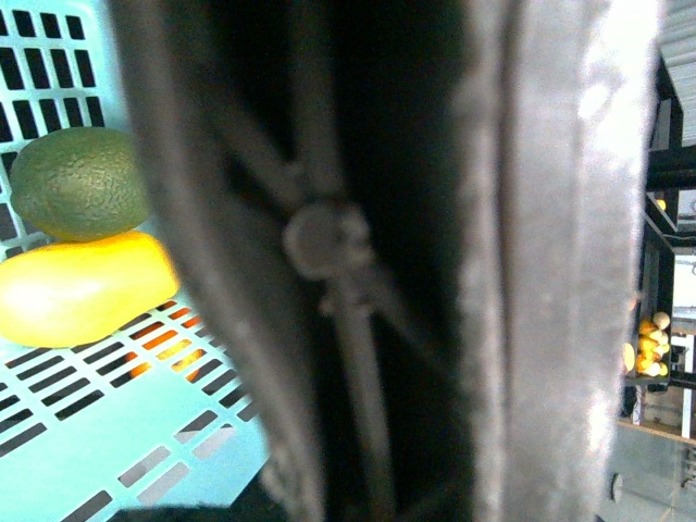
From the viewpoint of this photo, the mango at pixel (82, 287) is 0.236 m away.
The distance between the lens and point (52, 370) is 0.253 m.
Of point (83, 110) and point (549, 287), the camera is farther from point (83, 110).
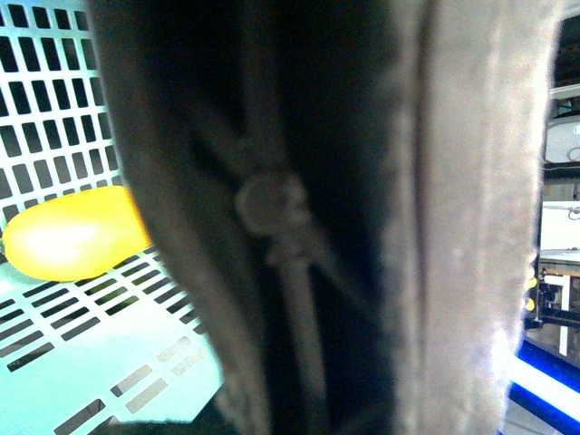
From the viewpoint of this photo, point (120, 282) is 0.272 m away.
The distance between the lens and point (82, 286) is 0.268 m.
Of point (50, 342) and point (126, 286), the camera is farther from point (126, 286).
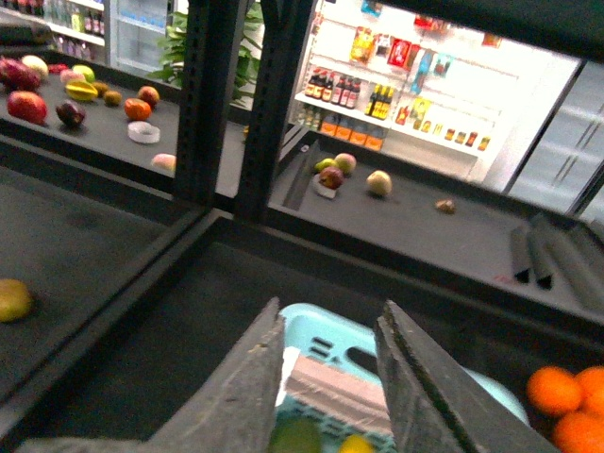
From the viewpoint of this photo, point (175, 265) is 0.702 m away.
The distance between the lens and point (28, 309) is 0.579 m.
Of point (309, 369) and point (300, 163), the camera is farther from point (300, 163).
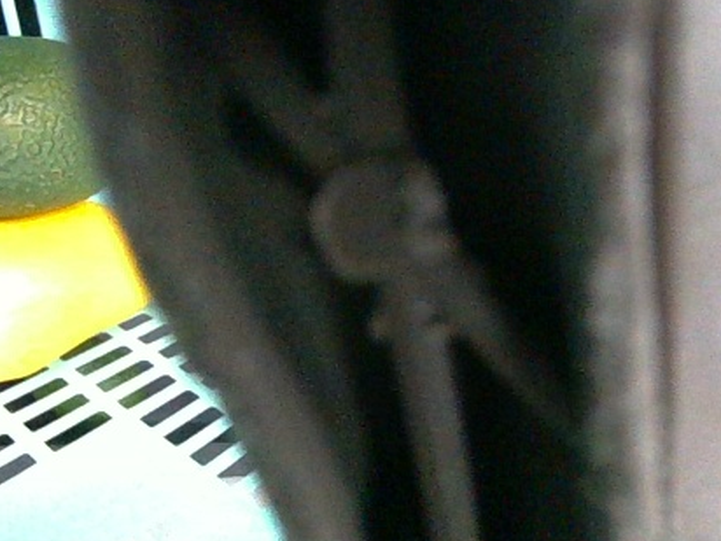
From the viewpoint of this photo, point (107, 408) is 0.271 m away.
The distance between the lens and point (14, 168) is 0.241 m.
